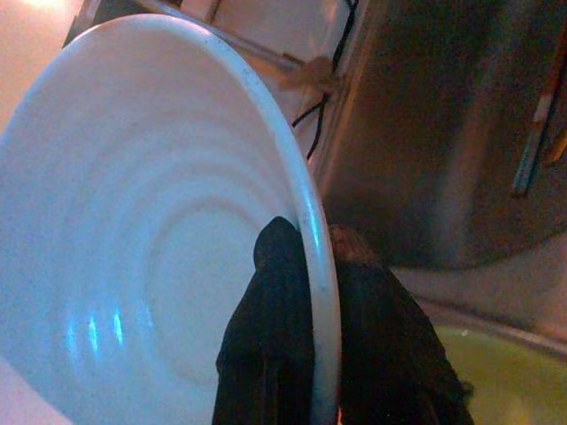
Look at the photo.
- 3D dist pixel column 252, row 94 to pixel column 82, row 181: 11.6 cm.
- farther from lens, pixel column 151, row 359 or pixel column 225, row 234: Pixel column 151, row 359.
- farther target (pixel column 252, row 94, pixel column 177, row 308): Pixel column 177, row 308.
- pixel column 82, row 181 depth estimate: 15.4 cm.
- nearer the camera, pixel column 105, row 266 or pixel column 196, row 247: Pixel column 196, row 247.
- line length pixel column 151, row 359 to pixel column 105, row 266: 4.7 cm.
